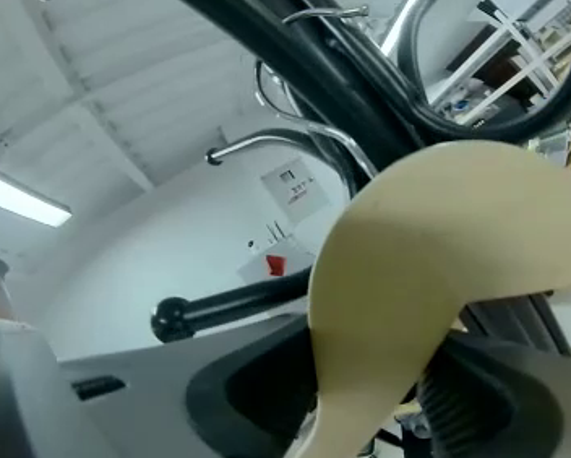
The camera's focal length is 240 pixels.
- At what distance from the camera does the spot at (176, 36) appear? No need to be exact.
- About 129 centimetres from the camera.
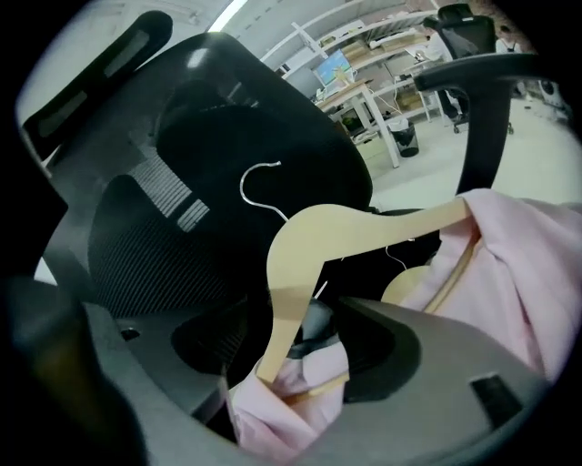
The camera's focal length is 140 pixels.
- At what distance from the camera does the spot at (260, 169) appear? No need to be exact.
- About 13 centimetres from the camera.
